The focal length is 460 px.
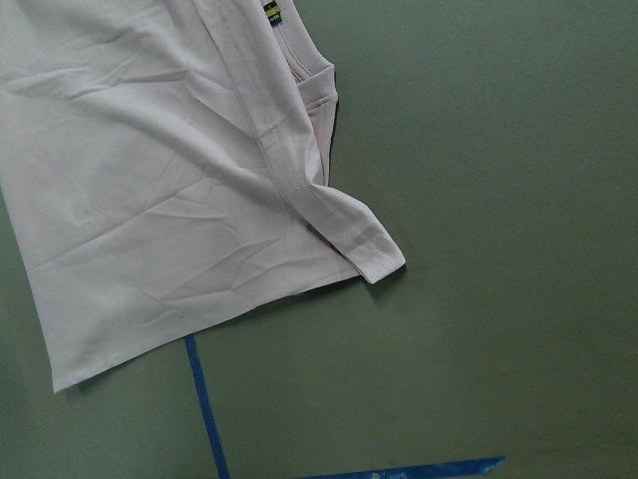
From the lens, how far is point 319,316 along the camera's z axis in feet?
1.09

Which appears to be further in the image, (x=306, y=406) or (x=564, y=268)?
(x=306, y=406)

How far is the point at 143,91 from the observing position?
377 millimetres

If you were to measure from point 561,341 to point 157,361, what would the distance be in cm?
30.3

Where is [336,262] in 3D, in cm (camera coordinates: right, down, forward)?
(1.1, 1.8, 32.6)

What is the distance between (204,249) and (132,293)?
0.266 feet

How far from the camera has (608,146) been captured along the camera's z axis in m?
0.27

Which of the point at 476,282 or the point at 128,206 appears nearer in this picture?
the point at 476,282

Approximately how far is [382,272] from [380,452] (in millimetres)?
126

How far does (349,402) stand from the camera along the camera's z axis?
32.7 cm

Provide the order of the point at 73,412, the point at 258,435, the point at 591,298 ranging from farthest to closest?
1. the point at 73,412
2. the point at 258,435
3. the point at 591,298

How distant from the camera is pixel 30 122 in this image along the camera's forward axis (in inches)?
16.57

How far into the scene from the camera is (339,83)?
0.32 meters

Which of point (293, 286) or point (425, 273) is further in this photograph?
point (293, 286)

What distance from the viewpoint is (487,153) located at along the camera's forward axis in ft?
0.95

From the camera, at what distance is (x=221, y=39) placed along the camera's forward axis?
0.35 m

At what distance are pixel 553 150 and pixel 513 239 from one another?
0.191 ft

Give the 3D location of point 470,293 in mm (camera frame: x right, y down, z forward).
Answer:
(97, 36, 297)

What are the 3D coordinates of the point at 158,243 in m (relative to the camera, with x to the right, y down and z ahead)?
(-0.132, 0.005, 0.377)

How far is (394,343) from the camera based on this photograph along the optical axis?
1.033 ft

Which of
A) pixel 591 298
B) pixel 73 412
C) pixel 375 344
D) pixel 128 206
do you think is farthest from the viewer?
pixel 73 412

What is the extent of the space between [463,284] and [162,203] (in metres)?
0.24

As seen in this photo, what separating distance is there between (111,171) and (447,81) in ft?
0.92
